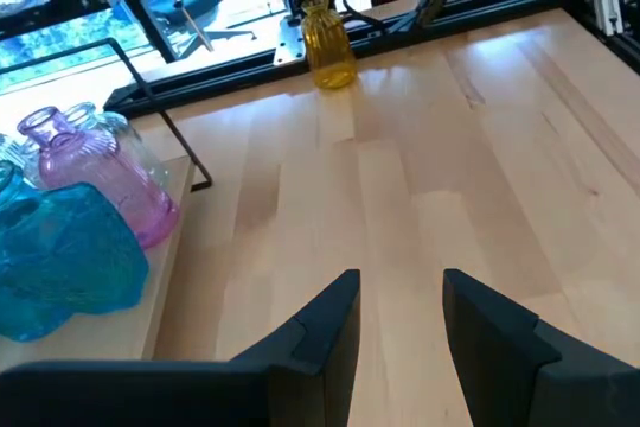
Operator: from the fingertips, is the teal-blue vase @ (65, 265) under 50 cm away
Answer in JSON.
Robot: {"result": true}
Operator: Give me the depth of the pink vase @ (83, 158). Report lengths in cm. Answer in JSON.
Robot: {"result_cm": 29}
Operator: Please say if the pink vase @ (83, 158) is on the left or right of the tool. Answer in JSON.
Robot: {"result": "left"}
